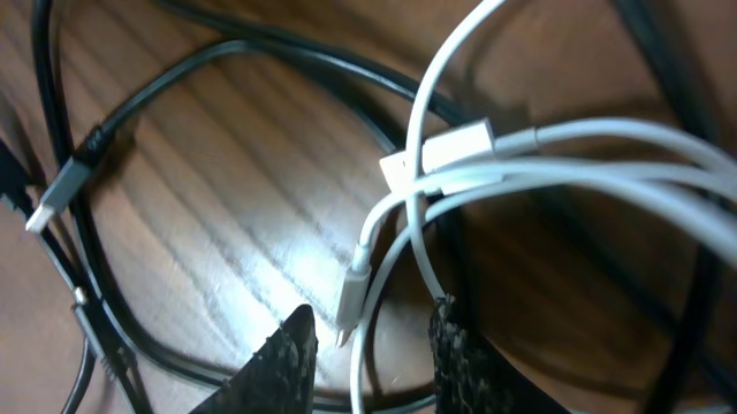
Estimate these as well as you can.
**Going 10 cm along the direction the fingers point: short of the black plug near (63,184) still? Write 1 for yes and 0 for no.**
0

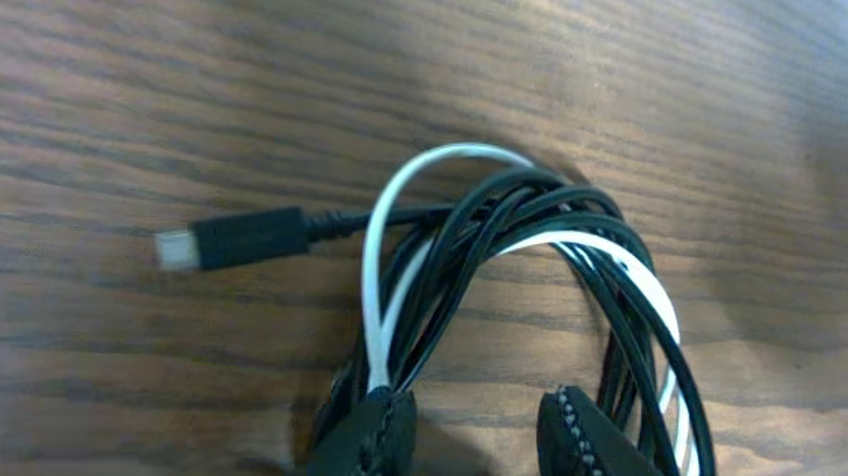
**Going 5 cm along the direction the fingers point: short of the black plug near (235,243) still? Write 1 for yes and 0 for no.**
0

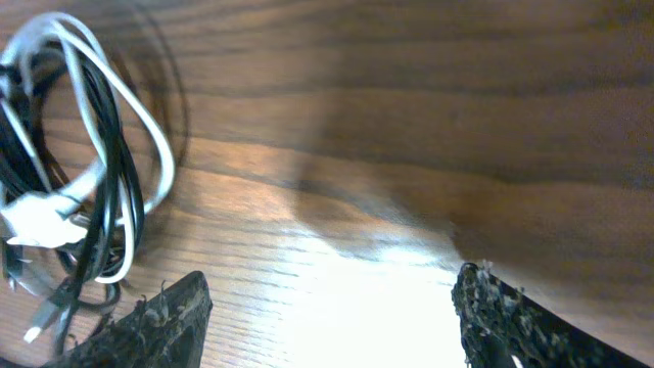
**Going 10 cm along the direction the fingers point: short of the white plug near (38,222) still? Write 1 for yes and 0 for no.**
0

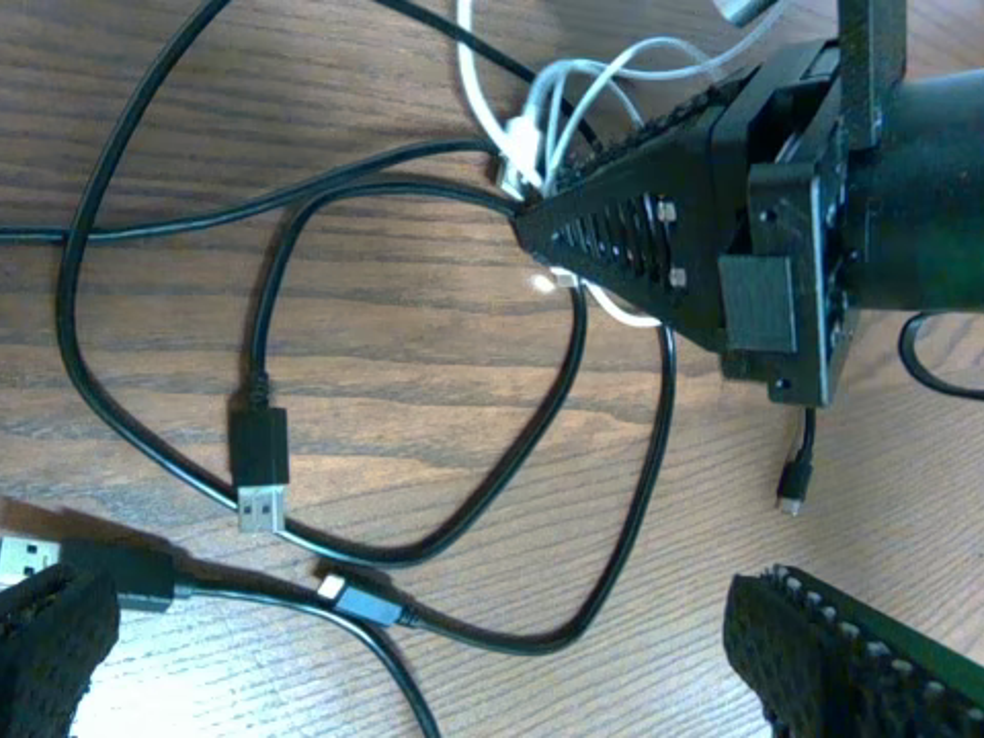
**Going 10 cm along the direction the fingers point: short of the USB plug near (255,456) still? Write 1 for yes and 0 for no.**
0

